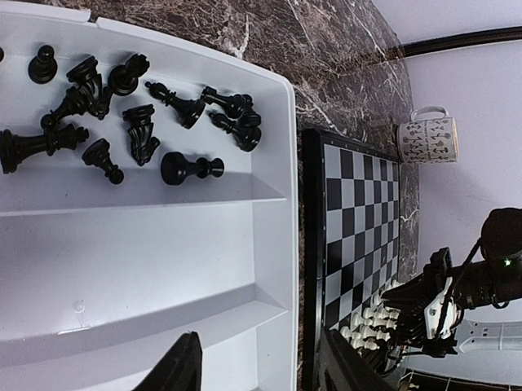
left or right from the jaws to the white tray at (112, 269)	left
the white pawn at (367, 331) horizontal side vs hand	right
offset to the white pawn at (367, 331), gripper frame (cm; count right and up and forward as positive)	15.0, -21.4, 16.4
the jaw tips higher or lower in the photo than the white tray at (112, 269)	lower
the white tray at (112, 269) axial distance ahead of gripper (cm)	4.3
